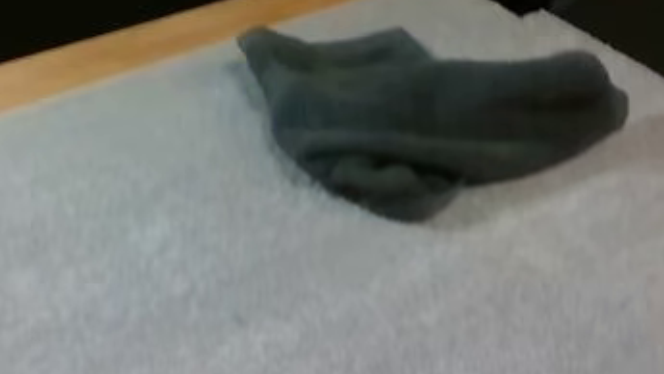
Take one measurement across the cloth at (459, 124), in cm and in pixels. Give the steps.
Actual size ≈ 20.7 cm
Edge pixels: (272, 124), (622, 124)
Size in pixels = 622 − 272 = 350 px
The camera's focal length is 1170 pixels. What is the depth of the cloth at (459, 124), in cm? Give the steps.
Distance = focal length × actual size ÷ size in pixels = 1170 × 20.7 ÷ 350 = 69.2 cm
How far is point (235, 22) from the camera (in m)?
0.815
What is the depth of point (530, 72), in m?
0.672
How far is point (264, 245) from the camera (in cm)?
60.2
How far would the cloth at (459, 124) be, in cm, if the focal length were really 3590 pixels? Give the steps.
Distance = focal length × actual size ÷ size in pixels = 3590 × 20.7 ÷ 350 = 212.3 cm
